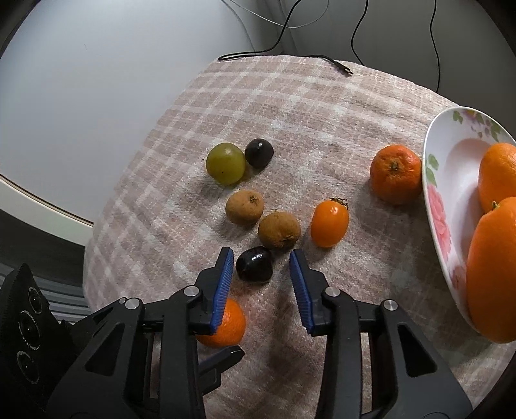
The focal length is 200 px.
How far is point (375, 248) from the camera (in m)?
0.113
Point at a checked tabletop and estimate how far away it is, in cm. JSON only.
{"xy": [322, 113], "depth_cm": 16.5}
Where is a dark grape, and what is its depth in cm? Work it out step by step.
Position in the image: (255, 264)
Edge pixels: (254, 247), (254, 283)
Apparent size = 283 - 247 = 36 px
Real size ≈ 2.3 cm
Distance = focal length * real size / apparent size = 200 * 2.3 / 36 = 12.8 cm
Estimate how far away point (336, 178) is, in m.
0.139
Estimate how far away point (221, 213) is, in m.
0.160
